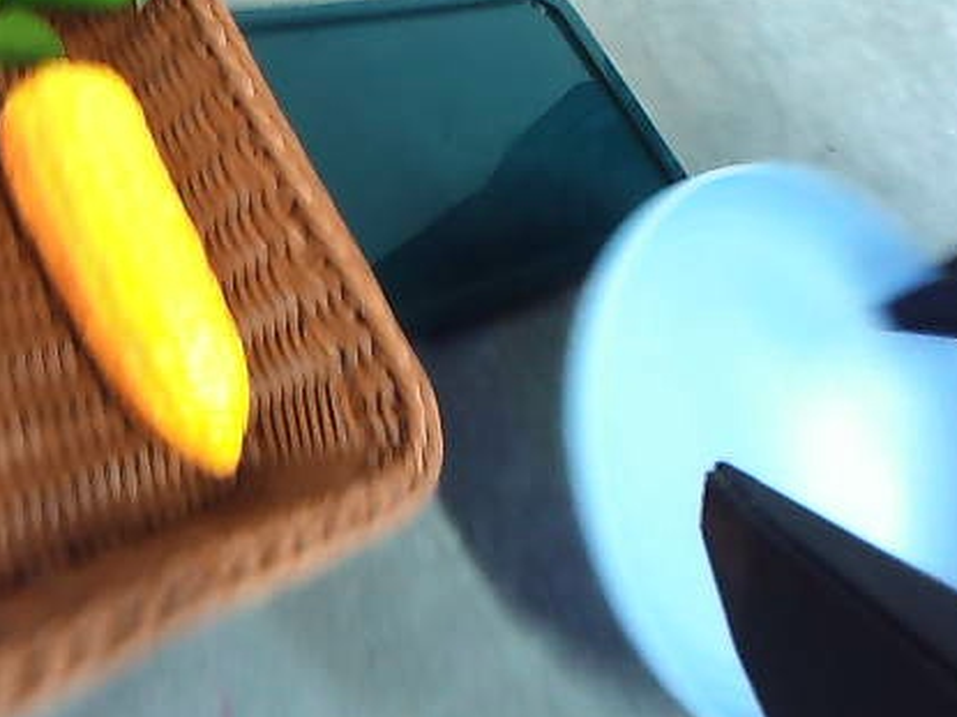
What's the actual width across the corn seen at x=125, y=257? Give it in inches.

1.8

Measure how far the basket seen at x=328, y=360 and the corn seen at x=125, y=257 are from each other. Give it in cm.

7.4

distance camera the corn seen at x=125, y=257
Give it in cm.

31.4

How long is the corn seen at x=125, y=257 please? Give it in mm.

141

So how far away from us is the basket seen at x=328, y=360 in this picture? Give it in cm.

33.9

